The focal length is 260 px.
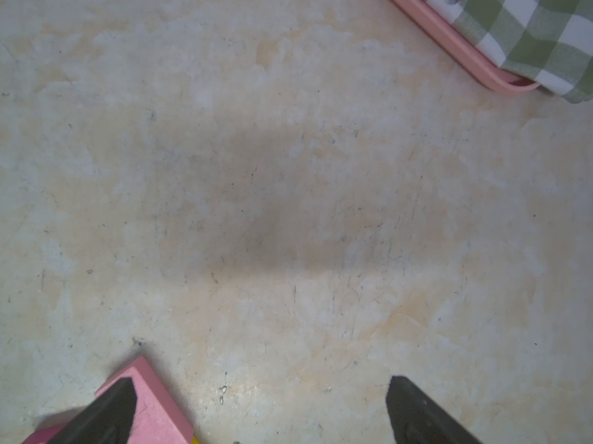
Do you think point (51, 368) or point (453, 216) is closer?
point (51, 368)

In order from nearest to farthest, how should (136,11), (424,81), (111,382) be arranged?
(111,382) → (136,11) → (424,81)

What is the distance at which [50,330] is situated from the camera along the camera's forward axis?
0.460ft

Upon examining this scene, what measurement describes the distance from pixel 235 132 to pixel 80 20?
115 mm

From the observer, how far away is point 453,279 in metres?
0.209

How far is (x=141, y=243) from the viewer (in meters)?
0.155

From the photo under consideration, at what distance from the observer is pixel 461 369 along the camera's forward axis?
0.685 ft

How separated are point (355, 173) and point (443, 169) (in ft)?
0.228

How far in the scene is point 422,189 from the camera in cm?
20.5

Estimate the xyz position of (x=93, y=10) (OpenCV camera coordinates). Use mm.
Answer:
(-129, -125, 153)

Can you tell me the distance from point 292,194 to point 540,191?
19.9cm

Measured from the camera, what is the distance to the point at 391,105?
0.660 feet

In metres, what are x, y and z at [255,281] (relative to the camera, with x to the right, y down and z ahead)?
(-0.028, 0.038, 0.173)

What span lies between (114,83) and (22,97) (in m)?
0.054

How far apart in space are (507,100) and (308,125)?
16.0cm

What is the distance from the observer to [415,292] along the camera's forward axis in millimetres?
201

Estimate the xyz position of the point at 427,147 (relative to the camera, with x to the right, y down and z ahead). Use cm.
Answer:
(9.5, -5.1, 20.7)

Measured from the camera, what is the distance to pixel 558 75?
8.15 inches

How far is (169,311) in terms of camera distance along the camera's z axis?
0.518ft

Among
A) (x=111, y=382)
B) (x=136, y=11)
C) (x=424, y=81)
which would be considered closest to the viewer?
(x=111, y=382)

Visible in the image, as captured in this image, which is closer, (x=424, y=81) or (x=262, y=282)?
(x=262, y=282)

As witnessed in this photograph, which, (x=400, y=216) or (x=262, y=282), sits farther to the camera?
(x=400, y=216)

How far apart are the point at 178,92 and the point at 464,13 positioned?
0.204m
